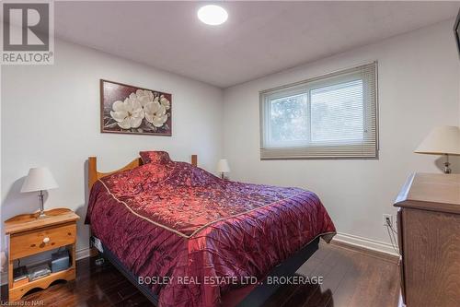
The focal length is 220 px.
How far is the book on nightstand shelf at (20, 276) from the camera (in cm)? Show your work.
Edges: (20, 266), (20, 284)
Real size: about 15.4 cm
Size in the image = 284 - 266 = 18 px
Distance = focal length * real size / size in the image = 220 * 15.4 / 18 = 188.2 cm
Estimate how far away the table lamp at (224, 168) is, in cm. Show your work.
Edges: (223, 158), (223, 179)
Real size: about 34.1 cm
Size in the image = 179 - 158 = 21 px
Distance = focal length * real size / size in the image = 220 * 34.1 / 21 = 357.2 cm
